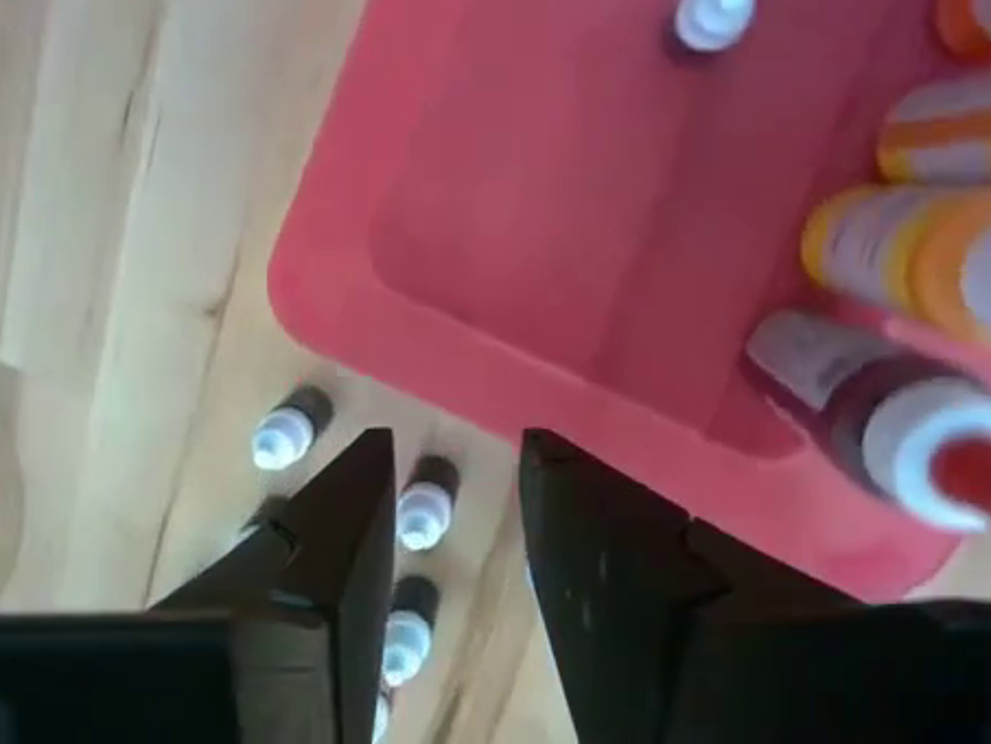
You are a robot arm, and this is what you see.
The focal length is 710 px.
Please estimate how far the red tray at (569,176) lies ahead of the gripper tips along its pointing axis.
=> 5.6 inches.
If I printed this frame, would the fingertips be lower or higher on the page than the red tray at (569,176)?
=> Lower.
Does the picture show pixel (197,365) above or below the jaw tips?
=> Above.
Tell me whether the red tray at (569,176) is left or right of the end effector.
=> Right.
